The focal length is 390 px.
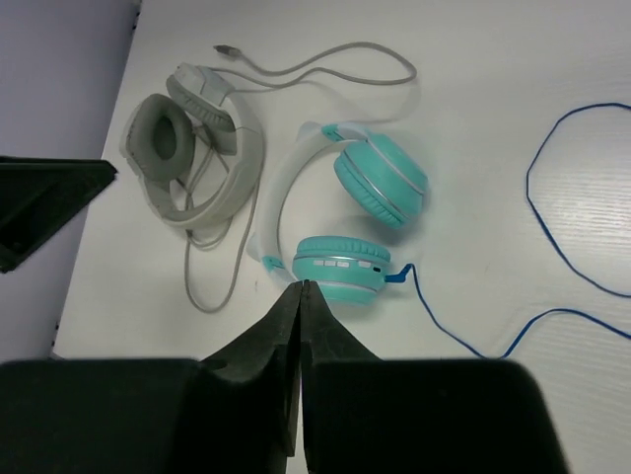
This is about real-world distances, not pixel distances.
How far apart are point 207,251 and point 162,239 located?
101mm

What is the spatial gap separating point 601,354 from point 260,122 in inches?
16.84

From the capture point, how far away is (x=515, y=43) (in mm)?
348

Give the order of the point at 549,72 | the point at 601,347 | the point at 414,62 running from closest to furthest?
the point at 601,347, the point at 549,72, the point at 414,62

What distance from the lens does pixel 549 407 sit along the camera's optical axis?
0.282 m

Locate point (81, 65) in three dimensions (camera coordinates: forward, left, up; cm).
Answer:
(73.6, 45.1, 33.3)

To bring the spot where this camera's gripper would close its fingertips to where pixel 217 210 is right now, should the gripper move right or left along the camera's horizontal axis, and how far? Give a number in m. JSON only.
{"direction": "left", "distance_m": 0.113}

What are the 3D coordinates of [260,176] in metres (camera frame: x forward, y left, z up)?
(0.484, 0.070, 0.079)

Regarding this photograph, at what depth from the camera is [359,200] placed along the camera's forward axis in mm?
324

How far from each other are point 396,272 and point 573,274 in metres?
0.140

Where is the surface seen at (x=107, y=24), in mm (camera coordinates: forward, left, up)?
(769, 419, 431)

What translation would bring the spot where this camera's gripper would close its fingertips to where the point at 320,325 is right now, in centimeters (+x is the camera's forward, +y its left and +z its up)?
(-5.1, -0.6, -0.2)

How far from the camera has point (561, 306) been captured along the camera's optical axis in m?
0.291

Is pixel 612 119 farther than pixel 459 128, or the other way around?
pixel 459 128

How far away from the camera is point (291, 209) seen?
17.66 inches

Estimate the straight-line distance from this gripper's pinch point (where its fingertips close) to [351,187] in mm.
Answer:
191

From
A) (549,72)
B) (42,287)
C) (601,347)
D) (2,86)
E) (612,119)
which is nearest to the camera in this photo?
(601,347)

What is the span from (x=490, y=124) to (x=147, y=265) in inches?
19.20

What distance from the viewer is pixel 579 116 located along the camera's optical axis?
1.013 feet

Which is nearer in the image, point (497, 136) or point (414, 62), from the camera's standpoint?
point (497, 136)

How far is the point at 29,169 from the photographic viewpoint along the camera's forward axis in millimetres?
245

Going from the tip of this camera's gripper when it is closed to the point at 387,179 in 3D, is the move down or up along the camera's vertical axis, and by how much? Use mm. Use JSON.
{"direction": "up", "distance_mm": 68}

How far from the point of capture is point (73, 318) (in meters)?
0.660

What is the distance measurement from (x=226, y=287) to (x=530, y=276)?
332 millimetres

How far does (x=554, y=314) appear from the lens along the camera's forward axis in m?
0.292

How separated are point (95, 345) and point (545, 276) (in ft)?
2.058
